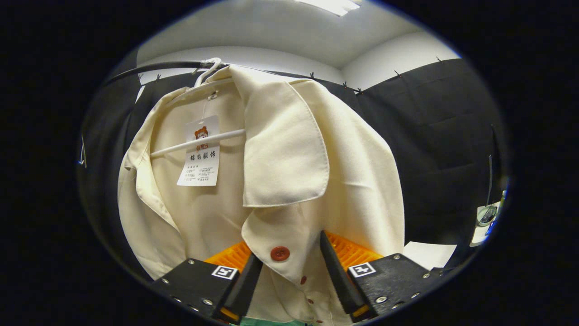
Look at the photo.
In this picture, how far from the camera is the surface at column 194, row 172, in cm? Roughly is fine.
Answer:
Around 13 cm.
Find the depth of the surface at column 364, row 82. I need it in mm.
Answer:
Around 1541 mm.
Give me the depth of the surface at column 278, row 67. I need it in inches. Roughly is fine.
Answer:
Around 58 in.
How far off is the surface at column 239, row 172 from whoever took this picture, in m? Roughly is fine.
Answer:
Around 0.14 m.
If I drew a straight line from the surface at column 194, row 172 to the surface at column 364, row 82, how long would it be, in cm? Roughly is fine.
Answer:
Around 229 cm.
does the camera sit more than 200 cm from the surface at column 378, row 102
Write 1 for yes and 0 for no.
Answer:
0
